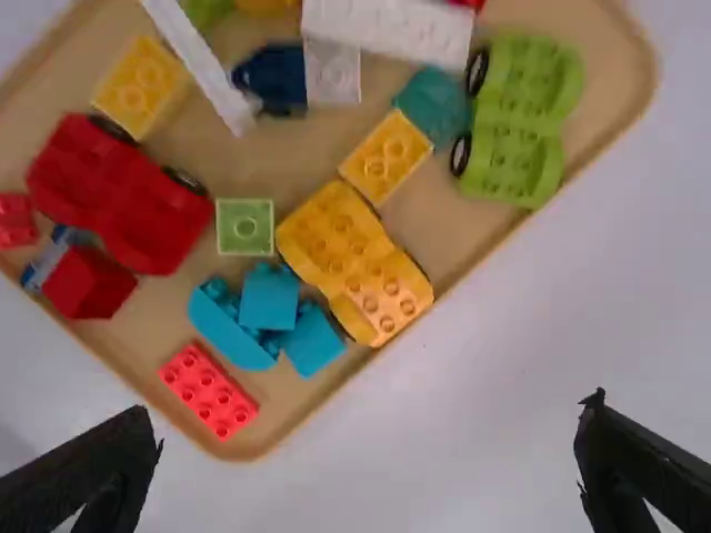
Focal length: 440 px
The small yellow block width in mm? 33 mm
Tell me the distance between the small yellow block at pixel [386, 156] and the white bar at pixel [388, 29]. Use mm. 69 mm
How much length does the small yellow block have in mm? 48 mm
